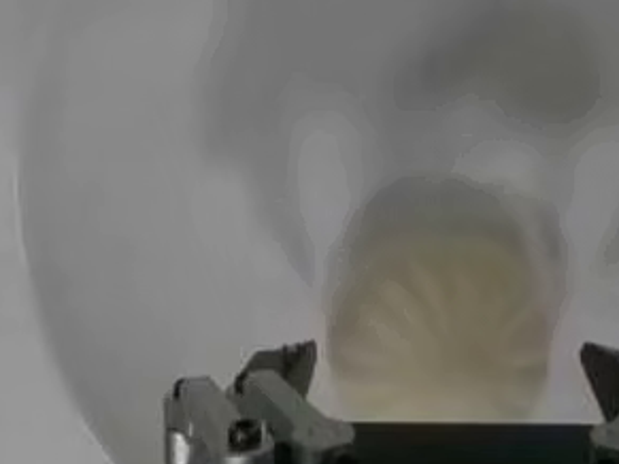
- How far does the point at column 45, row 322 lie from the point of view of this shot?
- around 26.6 centimetres
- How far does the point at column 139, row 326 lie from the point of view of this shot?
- around 26.6 centimetres
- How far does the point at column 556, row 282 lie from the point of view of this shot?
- around 25.5 centimetres
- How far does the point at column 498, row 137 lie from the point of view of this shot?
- around 24.6 centimetres
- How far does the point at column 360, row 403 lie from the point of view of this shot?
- around 26.7 centimetres
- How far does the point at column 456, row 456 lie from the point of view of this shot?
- around 15.3 centimetres
